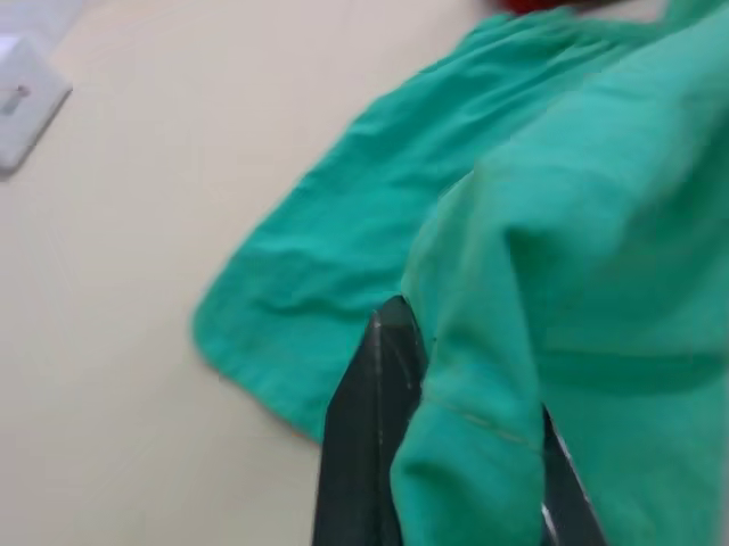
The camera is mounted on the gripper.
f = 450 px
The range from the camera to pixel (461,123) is 293 mm.
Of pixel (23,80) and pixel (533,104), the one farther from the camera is pixel (23,80).
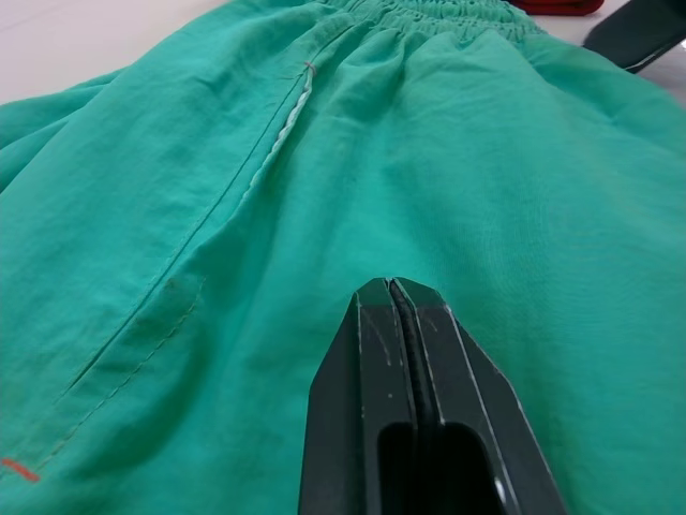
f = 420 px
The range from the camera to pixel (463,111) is 124 mm.
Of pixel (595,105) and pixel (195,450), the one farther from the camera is pixel (595,105).
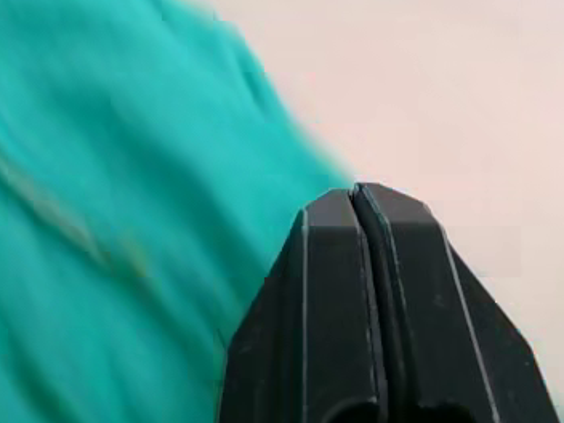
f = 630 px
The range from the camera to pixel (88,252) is 153 mm.
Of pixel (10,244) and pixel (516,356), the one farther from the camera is pixel (10,244).
